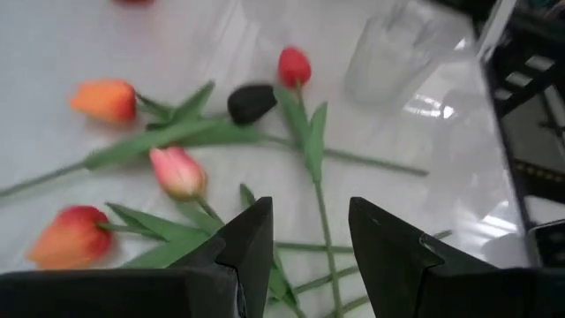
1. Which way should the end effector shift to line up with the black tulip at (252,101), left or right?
left
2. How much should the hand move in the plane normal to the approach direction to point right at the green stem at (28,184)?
left: 19.0 centimeters, down: 2.7 centimeters
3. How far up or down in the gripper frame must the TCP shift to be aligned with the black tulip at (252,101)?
up: 2.0 centimeters
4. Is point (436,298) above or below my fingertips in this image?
below
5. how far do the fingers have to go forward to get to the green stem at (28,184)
about 8.3 centimeters
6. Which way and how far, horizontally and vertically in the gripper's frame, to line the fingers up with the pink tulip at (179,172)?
left: 8.5 centimeters, down: 2.1 centimeters
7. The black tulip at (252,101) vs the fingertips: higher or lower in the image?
higher
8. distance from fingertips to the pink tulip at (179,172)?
about 12.5 centimeters
